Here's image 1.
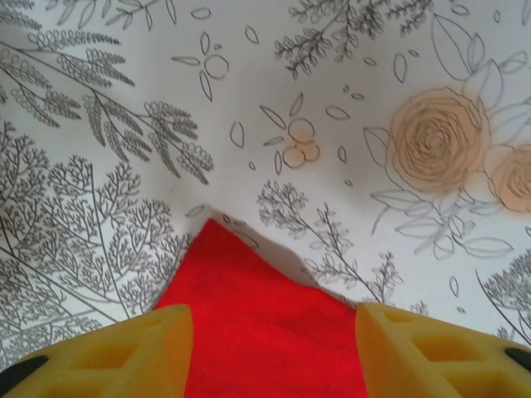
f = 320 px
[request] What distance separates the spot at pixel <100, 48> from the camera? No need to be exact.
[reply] 108 millimeters.
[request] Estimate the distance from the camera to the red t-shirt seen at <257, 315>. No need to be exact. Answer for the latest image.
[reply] 126 millimeters.
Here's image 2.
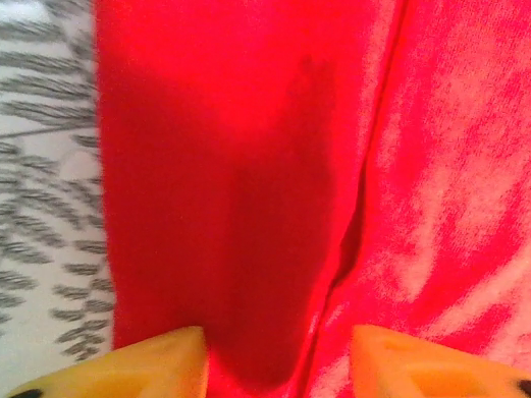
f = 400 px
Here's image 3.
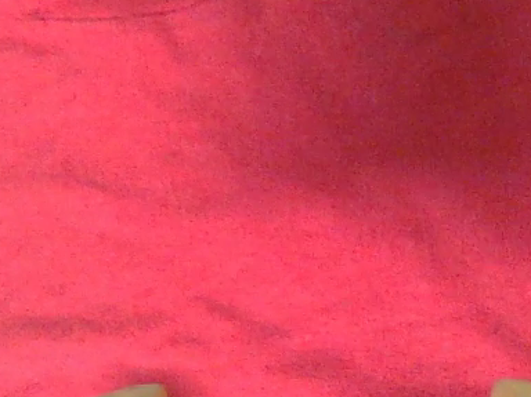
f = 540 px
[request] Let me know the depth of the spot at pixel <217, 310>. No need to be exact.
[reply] 164 millimeters.
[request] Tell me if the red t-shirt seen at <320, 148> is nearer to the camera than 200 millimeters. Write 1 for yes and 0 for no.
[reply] 1
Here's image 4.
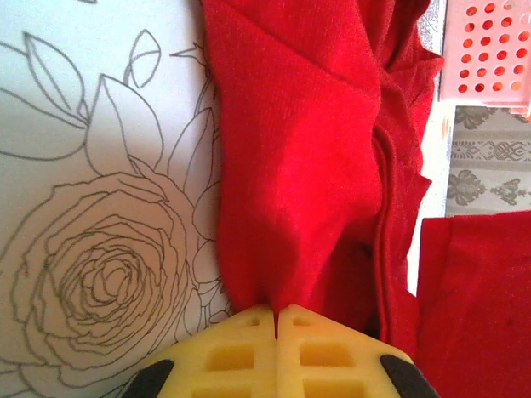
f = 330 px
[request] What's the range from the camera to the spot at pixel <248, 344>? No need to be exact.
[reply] 70 millimeters.
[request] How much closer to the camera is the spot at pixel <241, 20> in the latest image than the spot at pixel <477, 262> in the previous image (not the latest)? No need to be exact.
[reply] 74 millimeters.
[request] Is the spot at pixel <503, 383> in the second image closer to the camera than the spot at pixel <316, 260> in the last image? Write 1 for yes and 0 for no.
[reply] 1
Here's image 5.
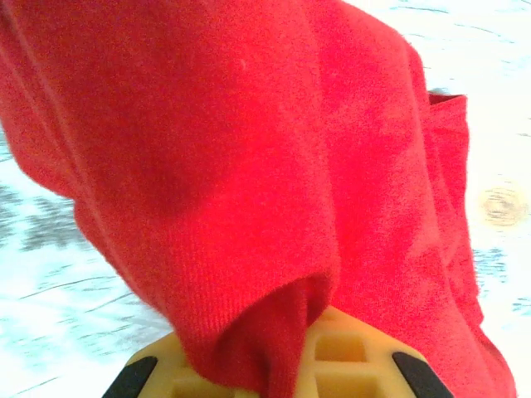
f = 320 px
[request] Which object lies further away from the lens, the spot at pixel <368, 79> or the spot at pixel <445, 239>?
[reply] The spot at pixel <445, 239>.
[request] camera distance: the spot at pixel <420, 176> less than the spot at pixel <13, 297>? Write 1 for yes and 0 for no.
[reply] 1
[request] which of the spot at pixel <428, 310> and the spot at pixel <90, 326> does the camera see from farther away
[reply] The spot at pixel <90, 326>.
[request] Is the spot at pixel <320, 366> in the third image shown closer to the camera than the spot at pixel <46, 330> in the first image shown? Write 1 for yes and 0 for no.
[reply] 0
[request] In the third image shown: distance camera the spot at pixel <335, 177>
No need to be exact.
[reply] 150 millimeters.
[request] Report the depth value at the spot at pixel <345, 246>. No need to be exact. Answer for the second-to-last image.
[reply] 113 millimeters.
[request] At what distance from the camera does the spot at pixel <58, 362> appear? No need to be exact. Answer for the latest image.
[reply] 181 millimeters.
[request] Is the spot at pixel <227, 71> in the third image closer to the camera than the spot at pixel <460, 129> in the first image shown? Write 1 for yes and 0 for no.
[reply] 0
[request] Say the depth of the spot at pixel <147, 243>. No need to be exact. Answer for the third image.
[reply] 172 millimeters.
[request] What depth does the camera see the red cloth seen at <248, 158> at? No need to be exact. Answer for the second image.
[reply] 86 millimeters.
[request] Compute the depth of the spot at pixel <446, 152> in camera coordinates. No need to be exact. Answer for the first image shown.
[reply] 122 millimeters.
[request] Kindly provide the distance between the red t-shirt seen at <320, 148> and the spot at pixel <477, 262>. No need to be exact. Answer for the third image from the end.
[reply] 53 millimeters.
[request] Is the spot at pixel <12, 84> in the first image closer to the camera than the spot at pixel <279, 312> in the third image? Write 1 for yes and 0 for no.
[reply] 1
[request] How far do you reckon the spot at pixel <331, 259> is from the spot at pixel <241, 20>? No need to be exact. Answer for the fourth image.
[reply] 76 millimeters.
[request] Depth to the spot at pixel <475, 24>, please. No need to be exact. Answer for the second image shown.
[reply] 97 millimeters.
